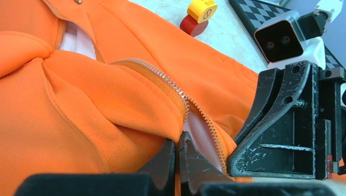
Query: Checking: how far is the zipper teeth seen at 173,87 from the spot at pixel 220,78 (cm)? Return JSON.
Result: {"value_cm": 31.9}
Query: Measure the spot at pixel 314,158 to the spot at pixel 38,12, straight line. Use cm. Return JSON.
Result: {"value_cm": 38.9}
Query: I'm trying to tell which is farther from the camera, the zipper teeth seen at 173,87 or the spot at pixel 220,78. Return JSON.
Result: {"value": "spot at pixel 220,78"}
